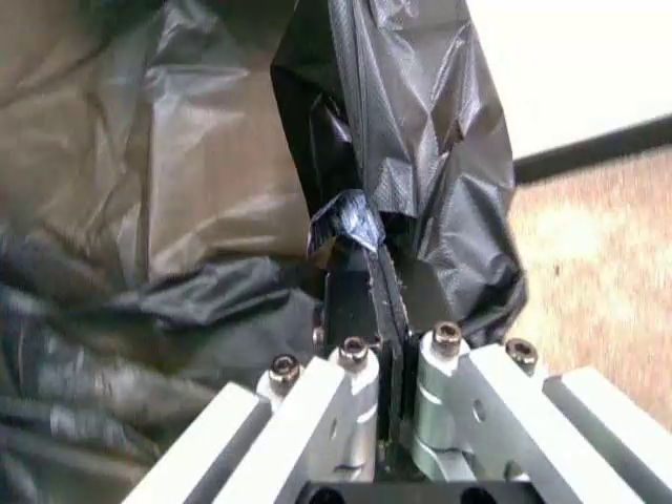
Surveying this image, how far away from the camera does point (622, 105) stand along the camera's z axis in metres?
0.53

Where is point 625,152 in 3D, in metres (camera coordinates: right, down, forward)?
(0.513, -0.131, 0.582)

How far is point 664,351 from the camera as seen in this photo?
434 millimetres

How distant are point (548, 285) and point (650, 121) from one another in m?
0.28

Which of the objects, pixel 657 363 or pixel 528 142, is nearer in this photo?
pixel 657 363

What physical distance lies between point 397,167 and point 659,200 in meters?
0.66

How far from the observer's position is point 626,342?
45.1cm

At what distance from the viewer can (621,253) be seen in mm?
512

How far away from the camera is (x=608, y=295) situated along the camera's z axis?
19.21 inches

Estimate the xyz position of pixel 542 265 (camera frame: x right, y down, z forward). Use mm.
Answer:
(340, 14, 540)

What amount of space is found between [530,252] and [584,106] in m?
0.19

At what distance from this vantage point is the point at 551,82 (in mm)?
512

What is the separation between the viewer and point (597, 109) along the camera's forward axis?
1.768ft

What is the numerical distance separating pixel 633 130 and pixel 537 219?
0.19 meters

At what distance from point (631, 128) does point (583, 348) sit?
311 millimetres

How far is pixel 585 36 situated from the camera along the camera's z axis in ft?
1.55

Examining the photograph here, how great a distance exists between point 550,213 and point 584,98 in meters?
0.14

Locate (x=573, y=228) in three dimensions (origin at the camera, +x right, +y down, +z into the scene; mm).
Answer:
(402, -31, 555)

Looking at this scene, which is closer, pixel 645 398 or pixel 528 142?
pixel 645 398

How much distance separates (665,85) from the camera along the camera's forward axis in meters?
0.52
